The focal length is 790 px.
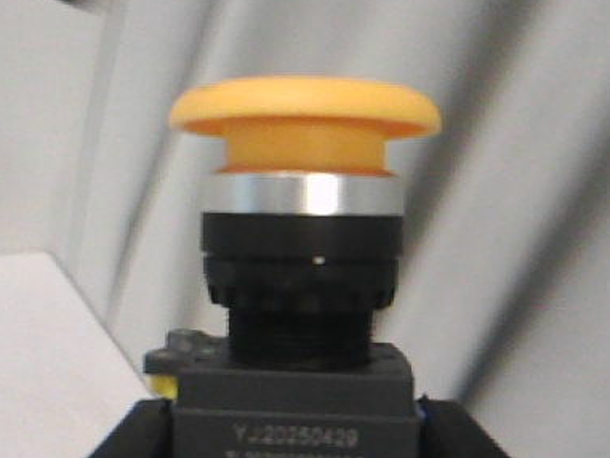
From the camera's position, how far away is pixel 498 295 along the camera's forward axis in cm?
46.8

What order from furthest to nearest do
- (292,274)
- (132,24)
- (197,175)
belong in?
(132,24), (197,175), (292,274)

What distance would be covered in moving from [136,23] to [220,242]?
0.660m

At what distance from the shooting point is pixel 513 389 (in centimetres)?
48.9

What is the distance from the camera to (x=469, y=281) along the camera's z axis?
472 millimetres

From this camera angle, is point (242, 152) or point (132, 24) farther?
point (132, 24)

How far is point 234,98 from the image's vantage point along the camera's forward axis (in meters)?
0.107

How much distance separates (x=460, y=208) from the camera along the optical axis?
0.471 meters

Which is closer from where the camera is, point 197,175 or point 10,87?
point 197,175

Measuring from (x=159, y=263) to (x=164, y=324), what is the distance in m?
0.062

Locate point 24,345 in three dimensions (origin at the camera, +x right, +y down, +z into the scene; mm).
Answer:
(-280, 116, 783)

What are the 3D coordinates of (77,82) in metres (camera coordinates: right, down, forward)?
(-0.228, -0.147, 0.800)

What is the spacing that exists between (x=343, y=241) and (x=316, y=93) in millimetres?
20

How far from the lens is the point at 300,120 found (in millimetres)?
106

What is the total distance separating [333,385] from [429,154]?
430 millimetres

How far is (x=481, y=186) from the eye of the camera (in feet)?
1.503

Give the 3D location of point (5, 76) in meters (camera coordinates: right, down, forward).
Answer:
(-0.281, -0.143, 0.749)

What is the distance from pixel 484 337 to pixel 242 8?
0.307m

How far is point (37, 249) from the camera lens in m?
0.916

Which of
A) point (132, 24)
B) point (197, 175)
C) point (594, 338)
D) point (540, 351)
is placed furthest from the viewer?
point (132, 24)

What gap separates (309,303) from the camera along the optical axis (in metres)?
0.100

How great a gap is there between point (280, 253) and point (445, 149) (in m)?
0.428

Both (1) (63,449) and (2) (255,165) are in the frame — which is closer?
(2) (255,165)
